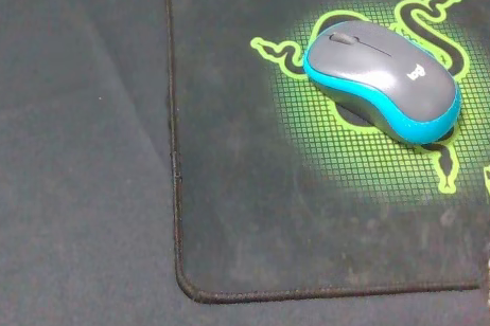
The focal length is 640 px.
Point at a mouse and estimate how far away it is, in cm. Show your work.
Location: (366, 66)
Endpoints: (318, 36), (455, 123)
Span in the image = sqrt((455 - 318)^2 + (123 - 36)^2) = 162 px
Physical span: about 9.3 cm
Distance = focal length * physical span / span in the image = 640 * 9.3 / 162 = 36.7 cm
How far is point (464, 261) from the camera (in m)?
0.102
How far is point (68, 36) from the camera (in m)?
0.425
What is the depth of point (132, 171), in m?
0.374
